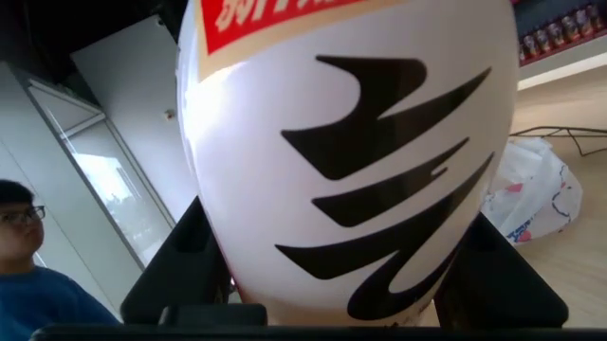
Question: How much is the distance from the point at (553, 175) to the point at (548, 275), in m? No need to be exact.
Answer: ~0.14 m

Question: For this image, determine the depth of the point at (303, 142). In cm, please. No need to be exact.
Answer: About 5 cm.

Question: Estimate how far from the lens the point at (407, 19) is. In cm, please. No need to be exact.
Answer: Depth: 5 cm.

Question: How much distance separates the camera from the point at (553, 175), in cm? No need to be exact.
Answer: It's roughly 42 cm from the lens.

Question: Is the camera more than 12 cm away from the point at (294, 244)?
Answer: nope

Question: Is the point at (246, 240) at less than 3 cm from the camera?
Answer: nope

